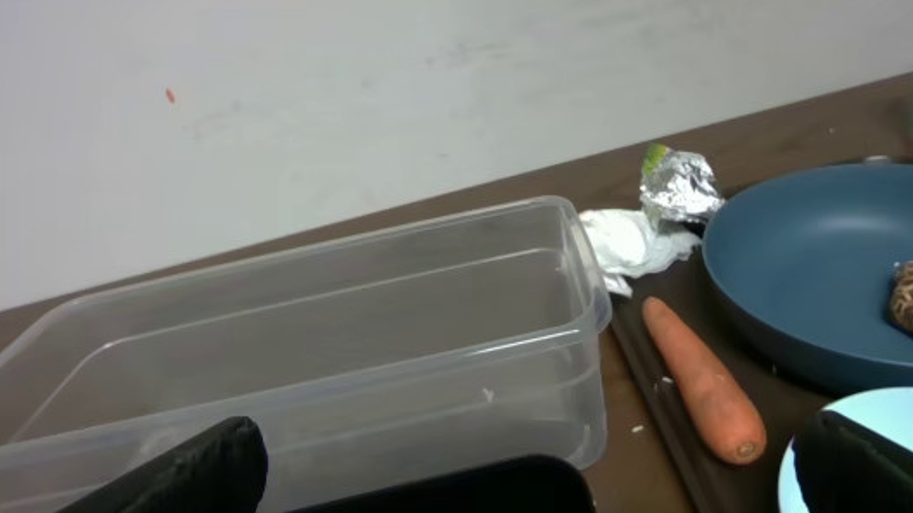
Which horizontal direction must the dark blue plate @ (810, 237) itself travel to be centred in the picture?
Left.
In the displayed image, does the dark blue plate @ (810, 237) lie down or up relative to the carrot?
Up.
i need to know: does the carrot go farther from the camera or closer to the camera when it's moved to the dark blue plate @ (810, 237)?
Farther.
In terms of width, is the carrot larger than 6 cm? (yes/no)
No.
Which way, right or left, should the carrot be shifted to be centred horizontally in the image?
Left.
